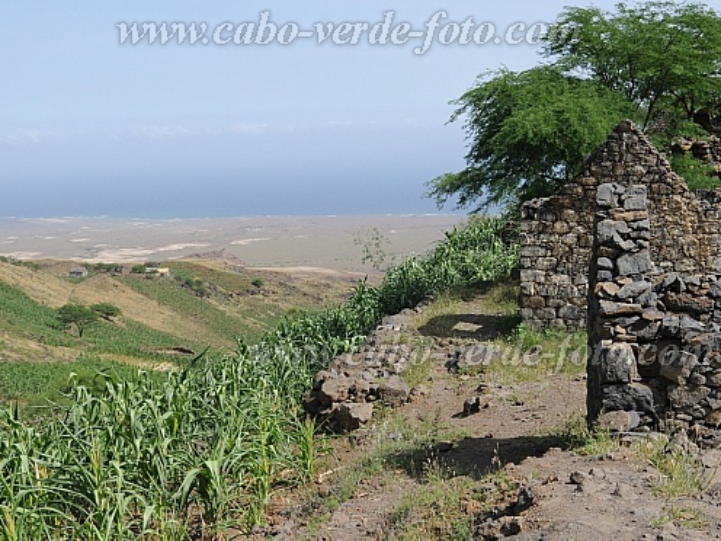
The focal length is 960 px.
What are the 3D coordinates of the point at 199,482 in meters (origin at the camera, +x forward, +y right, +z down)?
(8.18, -1.33, 1.78)

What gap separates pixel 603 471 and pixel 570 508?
80 centimetres

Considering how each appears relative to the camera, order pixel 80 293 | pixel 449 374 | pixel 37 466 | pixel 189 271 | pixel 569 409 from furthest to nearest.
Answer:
1. pixel 189 271
2. pixel 80 293
3. pixel 449 374
4. pixel 569 409
5. pixel 37 466

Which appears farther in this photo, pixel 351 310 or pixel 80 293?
pixel 80 293

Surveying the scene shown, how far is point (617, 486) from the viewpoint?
631cm

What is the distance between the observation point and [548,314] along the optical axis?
14525mm

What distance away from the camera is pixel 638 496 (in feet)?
20.1

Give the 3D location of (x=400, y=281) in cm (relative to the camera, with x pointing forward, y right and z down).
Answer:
(1921, 81, 23)

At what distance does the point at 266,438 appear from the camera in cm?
919

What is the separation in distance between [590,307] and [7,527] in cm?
590

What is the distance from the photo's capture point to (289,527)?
787 cm

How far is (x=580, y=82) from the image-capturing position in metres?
21.8

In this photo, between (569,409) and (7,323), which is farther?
(7,323)

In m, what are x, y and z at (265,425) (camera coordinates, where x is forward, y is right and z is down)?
(9.28, -0.90, 1.48)

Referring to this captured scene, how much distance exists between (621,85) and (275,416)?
619 inches

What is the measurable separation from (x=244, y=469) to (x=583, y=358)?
564 cm

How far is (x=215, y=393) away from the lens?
31.7ft

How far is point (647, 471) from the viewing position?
21.9 feet

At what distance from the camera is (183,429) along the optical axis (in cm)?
874

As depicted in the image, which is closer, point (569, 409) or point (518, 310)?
point (569, 409)

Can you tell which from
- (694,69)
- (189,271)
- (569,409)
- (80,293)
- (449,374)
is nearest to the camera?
(569,409)

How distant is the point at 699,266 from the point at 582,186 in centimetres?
213

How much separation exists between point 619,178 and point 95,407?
28.9 feet
